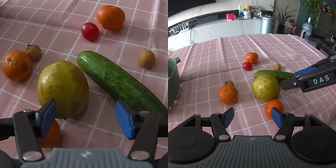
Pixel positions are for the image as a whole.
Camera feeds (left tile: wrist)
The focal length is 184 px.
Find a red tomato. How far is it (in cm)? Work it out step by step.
Pixel: (90, 32)
Opposite edges: (81, 27), (99, 36)
Size in pixels = √((99 − 81)² + (36 − 27)²) = 20 px
Actual size ≈ 3.3 cm
Distance from the camera = focal length × actual size ÷ size in pixels = 184 × 3.3 ÷ 20 = 30.4 cm
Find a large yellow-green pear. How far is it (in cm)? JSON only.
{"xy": [63, 88], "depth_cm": 19.4}
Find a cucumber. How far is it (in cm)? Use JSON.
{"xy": [121, 82], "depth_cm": 21.1}
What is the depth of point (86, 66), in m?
0.24
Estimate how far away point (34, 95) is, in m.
0.26
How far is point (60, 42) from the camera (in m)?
0.31
